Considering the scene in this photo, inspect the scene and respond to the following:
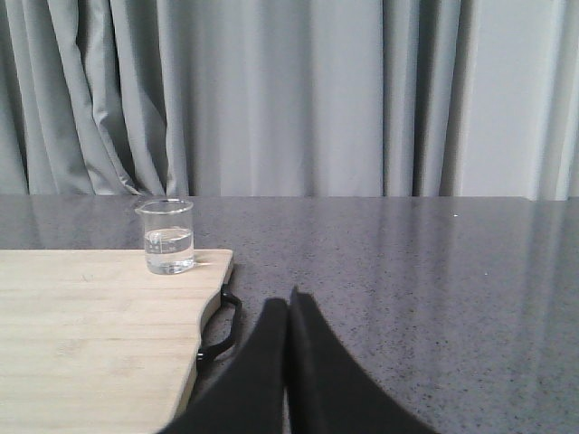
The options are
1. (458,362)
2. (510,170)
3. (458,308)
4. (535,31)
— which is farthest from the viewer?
(510,170)

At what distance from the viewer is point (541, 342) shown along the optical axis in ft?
1.085

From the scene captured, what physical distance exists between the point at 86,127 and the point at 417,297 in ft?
2.041

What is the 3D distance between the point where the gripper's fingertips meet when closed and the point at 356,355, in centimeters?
21.4

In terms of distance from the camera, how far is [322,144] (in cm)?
77.4

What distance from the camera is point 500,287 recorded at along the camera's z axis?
422 millimetres

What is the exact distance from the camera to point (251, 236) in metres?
0.570

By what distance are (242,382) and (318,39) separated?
2.374 ft

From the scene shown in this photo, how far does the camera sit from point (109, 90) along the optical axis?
0.730 metres

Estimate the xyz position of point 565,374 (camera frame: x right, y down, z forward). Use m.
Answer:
(0.179, 0.110, 0.292)

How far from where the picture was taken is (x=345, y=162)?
0.773 metres

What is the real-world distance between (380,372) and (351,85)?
1.769 feet

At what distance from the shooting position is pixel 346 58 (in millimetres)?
723

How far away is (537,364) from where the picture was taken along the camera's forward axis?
0.303 m

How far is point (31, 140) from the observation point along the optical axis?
2.542ft

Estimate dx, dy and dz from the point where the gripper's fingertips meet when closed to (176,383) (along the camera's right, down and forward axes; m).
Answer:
(-0.067, 0.069, 0.137)

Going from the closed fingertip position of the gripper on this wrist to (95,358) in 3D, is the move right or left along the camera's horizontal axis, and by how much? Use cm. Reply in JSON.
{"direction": "left", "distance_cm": 12.4}

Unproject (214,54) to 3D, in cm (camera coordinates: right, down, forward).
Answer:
(-13.4, -26.3, 76.5)

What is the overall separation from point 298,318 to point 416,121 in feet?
2.389

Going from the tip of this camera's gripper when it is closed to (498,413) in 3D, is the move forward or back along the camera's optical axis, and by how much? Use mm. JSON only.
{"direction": "forward", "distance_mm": 140}

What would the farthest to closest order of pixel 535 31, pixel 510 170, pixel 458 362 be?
pixel 510 170
pixel 535 31
pixel 458 362

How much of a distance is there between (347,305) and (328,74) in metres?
0.468

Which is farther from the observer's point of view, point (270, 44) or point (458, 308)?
point (270, 44)

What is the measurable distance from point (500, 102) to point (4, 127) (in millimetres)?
841

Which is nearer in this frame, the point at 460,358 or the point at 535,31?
the point at 460,358

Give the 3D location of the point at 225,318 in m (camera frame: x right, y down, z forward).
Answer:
(-0.055, 0.091, 0.365)

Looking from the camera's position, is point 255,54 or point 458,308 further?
point 255,54
